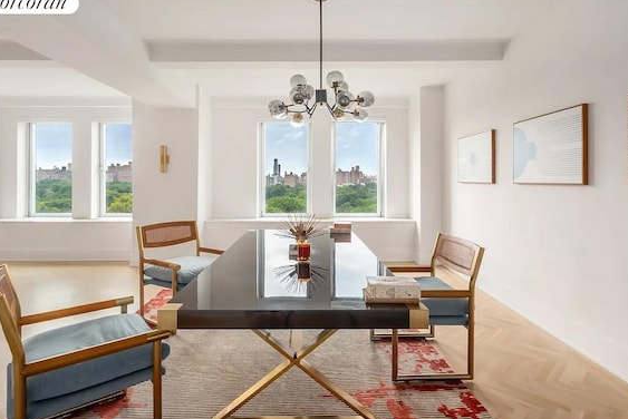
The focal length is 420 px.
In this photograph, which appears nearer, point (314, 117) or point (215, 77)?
point (215, 77)

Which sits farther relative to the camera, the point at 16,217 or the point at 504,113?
the point at 16,217

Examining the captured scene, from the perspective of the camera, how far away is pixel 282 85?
19.7 feet

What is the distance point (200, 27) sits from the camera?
12.5 feet

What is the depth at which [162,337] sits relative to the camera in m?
1.63

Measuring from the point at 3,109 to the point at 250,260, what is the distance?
6.76 metres

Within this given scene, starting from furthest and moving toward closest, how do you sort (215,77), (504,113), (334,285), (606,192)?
(215,77)
(504,113)
(606,192)
(334,285)

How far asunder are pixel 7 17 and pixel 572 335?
4460 mm

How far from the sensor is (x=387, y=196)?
6.95m

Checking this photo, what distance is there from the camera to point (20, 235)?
6.61m

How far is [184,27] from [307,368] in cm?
319

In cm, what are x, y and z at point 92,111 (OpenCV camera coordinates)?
(-364, -160, 687)

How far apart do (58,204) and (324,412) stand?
6.73 meters

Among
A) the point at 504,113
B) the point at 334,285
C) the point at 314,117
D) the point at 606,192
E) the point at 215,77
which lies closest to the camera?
the point at 334,285

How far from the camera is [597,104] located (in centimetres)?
289

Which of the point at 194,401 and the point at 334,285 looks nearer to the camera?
the point at 334,285

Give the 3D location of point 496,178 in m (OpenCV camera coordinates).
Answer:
(1.94, -0.33, 4.43)

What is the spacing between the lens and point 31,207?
281 inches

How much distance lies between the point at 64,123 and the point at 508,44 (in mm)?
6749

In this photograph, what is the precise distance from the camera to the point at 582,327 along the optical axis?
304 centimetres

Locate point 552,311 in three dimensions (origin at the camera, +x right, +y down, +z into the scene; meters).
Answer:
(1.95, 0.83, 3.42)

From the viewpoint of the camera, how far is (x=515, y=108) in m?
3.98

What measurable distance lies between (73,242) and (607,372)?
697 cm
